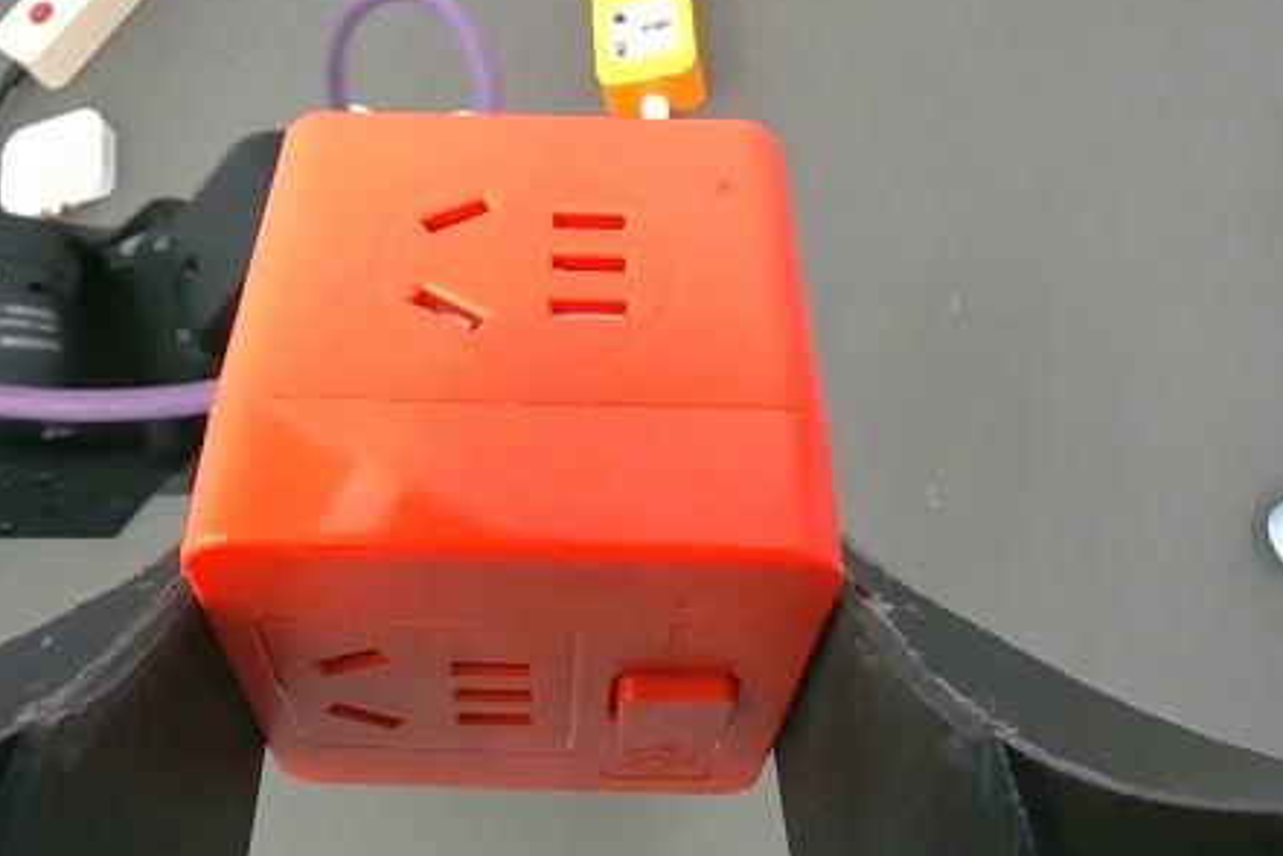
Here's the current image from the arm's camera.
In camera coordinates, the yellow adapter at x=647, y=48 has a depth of five hundred forty-nine millimetres.
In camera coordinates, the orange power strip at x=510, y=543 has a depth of one hundred one millimetres.
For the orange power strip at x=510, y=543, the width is fifty-nine millimetres.
